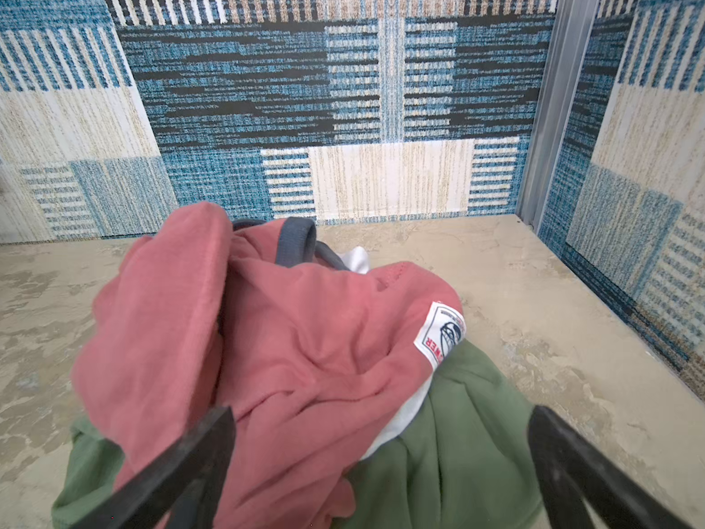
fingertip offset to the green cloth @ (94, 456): 17 cm to the left / 10 cm down / 5 cm forward
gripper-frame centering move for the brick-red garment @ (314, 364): 3 cm to the left / 2 cm down
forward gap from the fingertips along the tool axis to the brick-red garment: 5 cm
